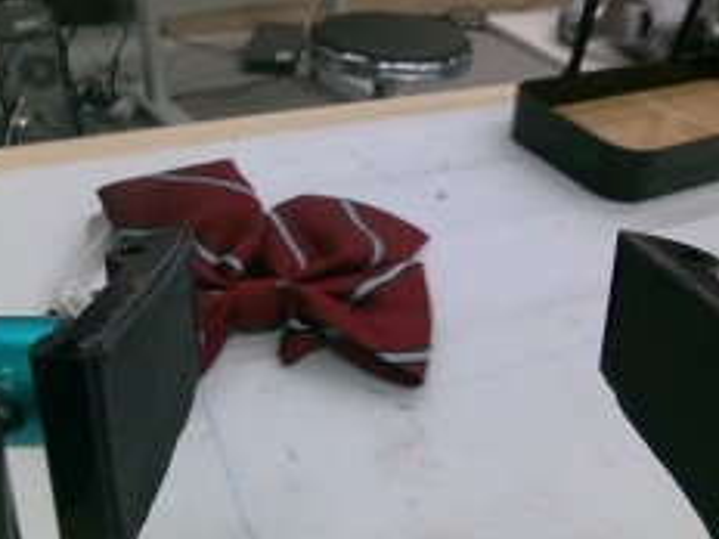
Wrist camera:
[request] What depth would a depth sensor at the camera report for point (72, 360)?
A) 11.4 centimetres
B) 6.7 centimetres
C) 19.4 centimetres
D) 33.1 centimetres
[reply] B
[request] Can you see whether the wooden floor seen at (686, 119) or point (695, 323) is farther from the camera?
A) point (695, 323)
B) the wooden floor seen at (686, 119)
[reply] B
[request] Distance of point (91, 490) relative to the wooden floor seen at (686, 119)?
A) 43.1 centimetres
B) 29.3 centimetres
[reply] A
[request] As seen in the photo, which lies farther from the camera: point (193, 23) or point (667, 227)?
A) point (667, 227)
B) point (193, 23)
[reply] B
[request] What's the depth of point (351, 534) in this frame?
A) 18.8 centimetres
B) 39.6 centimetres
C) 27.3 centimetres
D) 13.0 centimetres
[reply] A
[request] What's the distance to point (91, 490) from the camera position?
A) 11.9 centimetres
B) 20.0 centimetres
C) 7.1 centimetres
D) 33.6 centimetres
[reply] C
[request] How far into the scene is point (643, 193), counting from the camera?
A) 19.0 centimetres
B) 113.3 centimetres
C) 62.5 centimetres
D) 34.5 centimetres
[reply] D
[request] What's the straight distance from point (193, 23) over to point (667, 227)?
A) 62.8 centimetres
B) 243.5 centimetres
C) 123.6 centimetres
[reply] B
